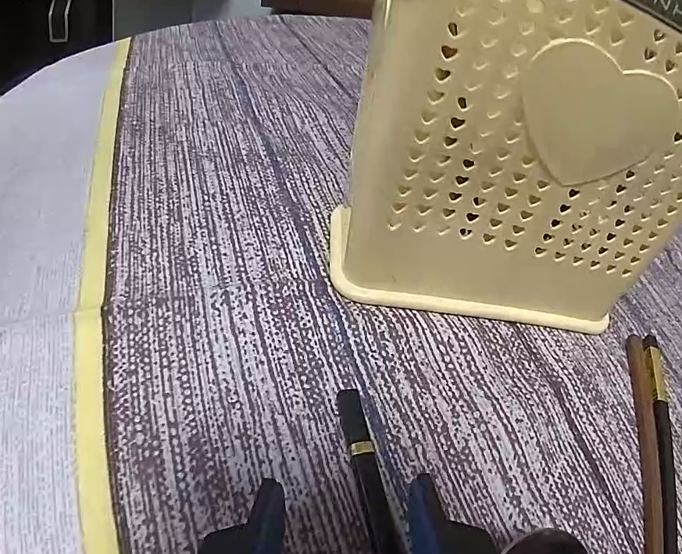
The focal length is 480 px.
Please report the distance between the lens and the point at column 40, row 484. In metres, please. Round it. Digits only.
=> 0.11
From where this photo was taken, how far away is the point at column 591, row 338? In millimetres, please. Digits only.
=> 197
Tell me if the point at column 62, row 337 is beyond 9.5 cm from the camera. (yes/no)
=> yes
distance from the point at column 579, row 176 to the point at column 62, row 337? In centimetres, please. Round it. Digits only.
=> 19
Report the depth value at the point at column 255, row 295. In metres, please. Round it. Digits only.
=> 0.18
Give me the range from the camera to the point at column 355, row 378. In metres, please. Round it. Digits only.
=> 0.16
